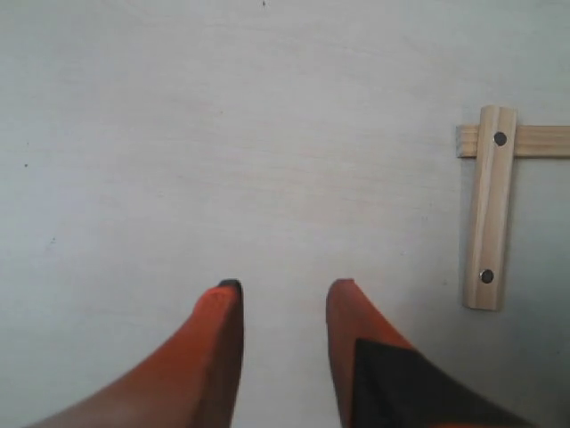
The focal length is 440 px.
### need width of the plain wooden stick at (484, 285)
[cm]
approximately 1.9 cm

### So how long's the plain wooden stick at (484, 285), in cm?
approximately 11.0 cm

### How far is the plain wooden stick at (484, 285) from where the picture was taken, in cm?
approximately 23.5 cm

